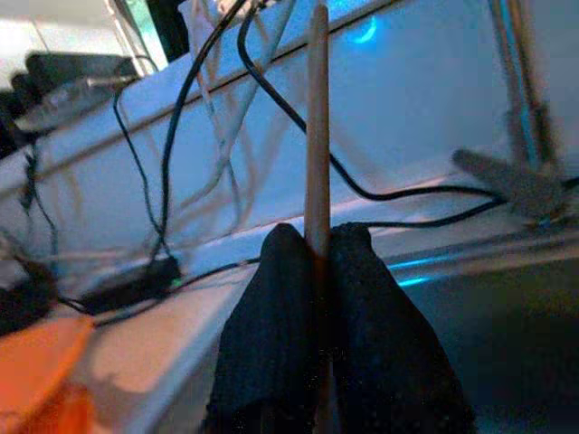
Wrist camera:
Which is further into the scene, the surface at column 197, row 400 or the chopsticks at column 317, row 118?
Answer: The surface at column 197, row 400 is more distant.
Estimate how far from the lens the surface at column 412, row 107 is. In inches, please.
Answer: Roughly 13.0 in from the viewpoint.
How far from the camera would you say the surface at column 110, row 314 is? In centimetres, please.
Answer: 46.0 cm.
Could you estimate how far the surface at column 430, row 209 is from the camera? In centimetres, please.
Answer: The surface at column 430, row 209 sits about 34.4 cm away.
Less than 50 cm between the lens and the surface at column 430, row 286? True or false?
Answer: true
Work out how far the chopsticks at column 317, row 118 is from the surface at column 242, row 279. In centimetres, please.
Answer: Best guess: 32.8 cm.
